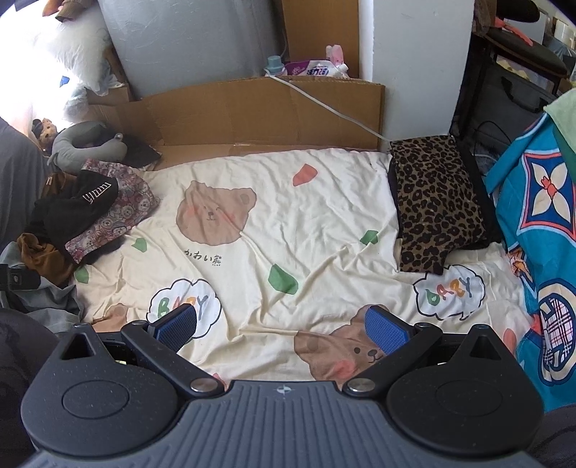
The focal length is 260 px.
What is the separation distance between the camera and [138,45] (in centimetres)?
54.7

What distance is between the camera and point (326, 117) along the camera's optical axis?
635 millimetres

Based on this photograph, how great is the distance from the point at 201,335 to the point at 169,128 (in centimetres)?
69.2

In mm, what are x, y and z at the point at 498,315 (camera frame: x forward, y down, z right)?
(387, 141, 421)

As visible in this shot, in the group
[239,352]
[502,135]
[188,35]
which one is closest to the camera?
[239,352]

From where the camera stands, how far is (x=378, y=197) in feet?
1.905

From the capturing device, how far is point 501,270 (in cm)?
44.1

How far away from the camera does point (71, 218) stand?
0.548 meters

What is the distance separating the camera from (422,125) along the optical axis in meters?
0.590

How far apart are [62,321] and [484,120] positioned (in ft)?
4.258

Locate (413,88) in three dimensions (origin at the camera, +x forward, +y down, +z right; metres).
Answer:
(0.510, -0.374, 0.310)

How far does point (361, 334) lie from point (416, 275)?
0.159 m

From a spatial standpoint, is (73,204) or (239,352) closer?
(239,352)

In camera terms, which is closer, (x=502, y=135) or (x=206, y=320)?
(x=206, y=320)

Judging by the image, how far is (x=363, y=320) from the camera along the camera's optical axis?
1.438 feet

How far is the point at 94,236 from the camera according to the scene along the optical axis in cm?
56.7

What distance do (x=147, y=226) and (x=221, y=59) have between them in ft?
1.639

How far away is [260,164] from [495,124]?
0.777m

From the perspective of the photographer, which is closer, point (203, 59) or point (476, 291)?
point (476, 291)

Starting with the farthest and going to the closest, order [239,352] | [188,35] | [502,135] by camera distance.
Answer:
[502,135] → [188,35] → [239,352]

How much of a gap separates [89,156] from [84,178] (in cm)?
8.4

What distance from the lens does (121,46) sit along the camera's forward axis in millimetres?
546

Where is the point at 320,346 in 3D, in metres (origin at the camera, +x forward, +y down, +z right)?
(0.424, 0.171, 0.061)
